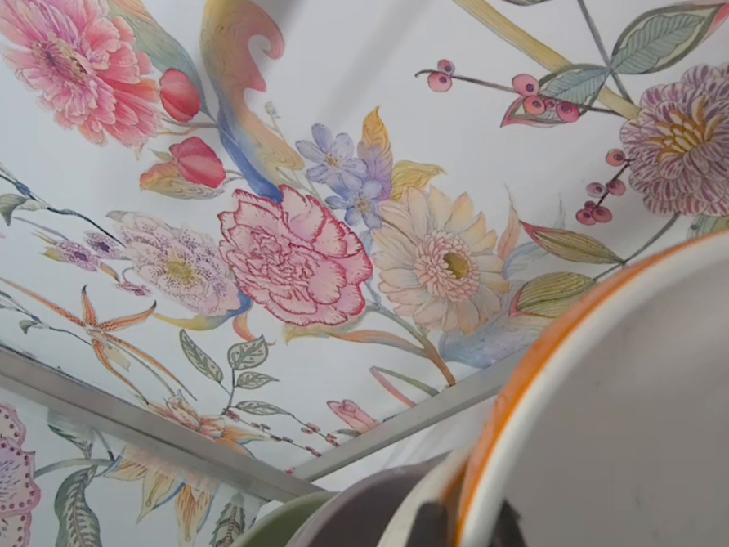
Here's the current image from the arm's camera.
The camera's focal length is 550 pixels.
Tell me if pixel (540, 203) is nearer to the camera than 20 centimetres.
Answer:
no
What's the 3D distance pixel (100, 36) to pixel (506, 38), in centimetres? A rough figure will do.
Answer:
around 24 centimetres
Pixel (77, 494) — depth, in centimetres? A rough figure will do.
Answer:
around 76 centimetres
